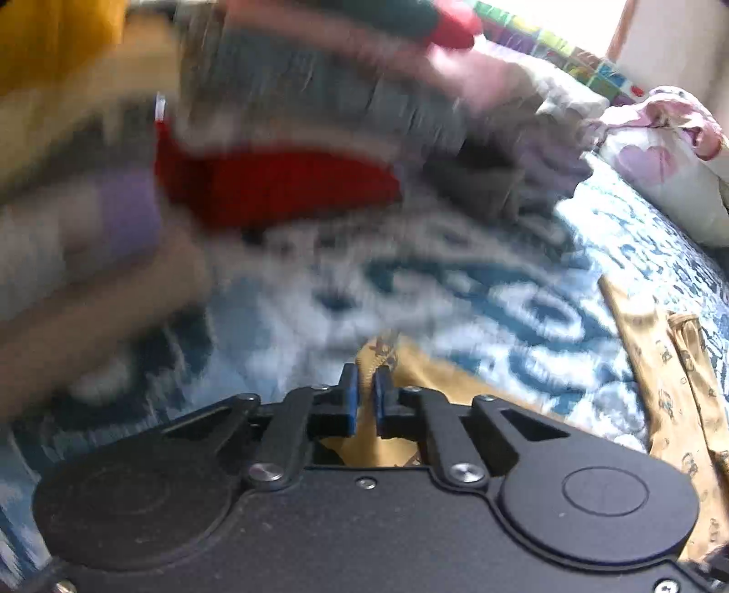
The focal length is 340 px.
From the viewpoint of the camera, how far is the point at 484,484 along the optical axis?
0.184ft

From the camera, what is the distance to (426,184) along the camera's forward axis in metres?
0.340

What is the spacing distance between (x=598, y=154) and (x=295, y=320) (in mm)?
1236

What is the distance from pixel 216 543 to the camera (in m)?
0.041

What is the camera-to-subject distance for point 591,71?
44.15 inches

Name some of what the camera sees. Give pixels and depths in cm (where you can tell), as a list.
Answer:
- bedspread (479, 297): 23.8 cm
- floral pillow (661, 169)
- yellow shirt (424, 379)

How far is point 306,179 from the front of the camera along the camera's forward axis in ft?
0.779

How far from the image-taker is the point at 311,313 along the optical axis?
0.194 metres

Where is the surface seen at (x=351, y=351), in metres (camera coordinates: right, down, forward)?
(-0.008, 0.031, 0.184)

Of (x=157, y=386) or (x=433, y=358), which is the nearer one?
(x=157, y=386)

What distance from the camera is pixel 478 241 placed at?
28.9cm

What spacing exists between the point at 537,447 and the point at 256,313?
0.157m

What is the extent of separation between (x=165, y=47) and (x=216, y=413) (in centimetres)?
16.0

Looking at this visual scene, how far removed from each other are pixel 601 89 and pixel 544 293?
1719 mm

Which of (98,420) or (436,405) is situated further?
(98,420)

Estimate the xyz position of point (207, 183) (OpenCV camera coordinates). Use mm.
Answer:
(-104, -74, 199)

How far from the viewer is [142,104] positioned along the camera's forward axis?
118 mm

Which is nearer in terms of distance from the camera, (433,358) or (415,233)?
(433,358)
